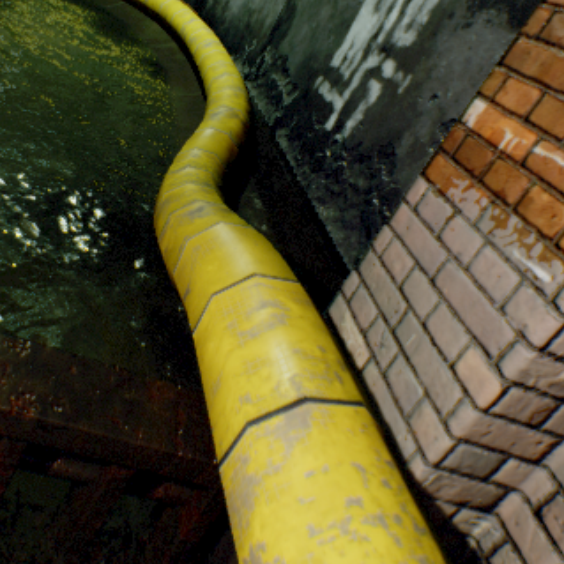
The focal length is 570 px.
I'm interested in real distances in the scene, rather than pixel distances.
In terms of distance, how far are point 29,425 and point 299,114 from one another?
11.7 feet

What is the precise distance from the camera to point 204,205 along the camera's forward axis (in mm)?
2541

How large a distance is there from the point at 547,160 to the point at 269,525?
1.01 meters

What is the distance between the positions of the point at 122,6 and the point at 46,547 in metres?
8.25

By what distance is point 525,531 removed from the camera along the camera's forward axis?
1576 millimetres

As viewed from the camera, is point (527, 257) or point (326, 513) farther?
point (527, 257)

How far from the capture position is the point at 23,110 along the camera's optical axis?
14.1 feet

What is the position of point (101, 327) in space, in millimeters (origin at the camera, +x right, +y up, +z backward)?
(-872, -205, -2695)

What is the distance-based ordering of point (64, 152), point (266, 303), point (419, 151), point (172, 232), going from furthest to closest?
point (64, 152) → point (419, 151) → point (172, 232) → point (266, 303)

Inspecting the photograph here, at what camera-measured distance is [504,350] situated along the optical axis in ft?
4.50

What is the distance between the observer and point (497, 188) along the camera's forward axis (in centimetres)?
150

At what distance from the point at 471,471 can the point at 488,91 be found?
98 centimetres

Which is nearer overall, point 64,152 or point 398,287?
point 398,287

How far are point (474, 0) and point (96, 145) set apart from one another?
9.27 ft

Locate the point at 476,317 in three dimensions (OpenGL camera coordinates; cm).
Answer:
(44, -6, -146)

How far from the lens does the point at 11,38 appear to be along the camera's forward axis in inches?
216

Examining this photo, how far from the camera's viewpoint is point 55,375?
1547 millimetres

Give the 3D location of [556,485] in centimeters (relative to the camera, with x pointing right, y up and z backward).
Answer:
(61, -44, -154)

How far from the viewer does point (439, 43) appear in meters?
3.08

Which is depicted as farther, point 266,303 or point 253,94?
point 253,94

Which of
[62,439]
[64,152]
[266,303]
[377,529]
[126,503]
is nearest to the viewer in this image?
[377,529]

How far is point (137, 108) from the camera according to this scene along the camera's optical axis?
17.3 feet

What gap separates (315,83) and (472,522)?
3.48 m
